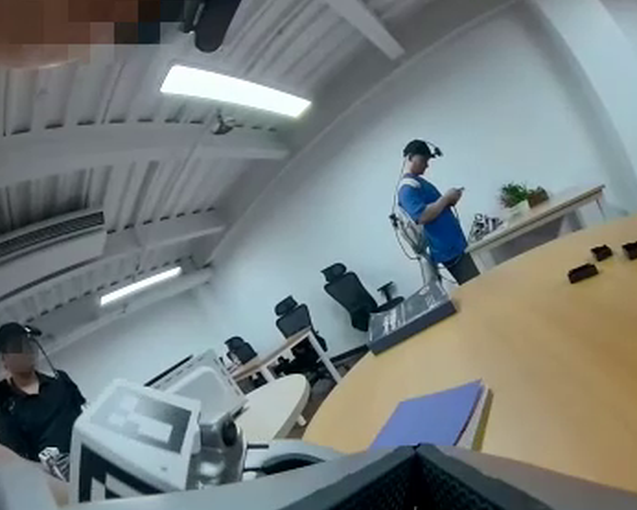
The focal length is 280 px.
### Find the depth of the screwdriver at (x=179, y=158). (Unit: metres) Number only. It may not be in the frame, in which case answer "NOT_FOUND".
NOT_FOUND

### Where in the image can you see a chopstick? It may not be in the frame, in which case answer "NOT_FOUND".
NOT_FOUND

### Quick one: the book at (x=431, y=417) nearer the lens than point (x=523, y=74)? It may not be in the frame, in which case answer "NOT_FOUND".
yes

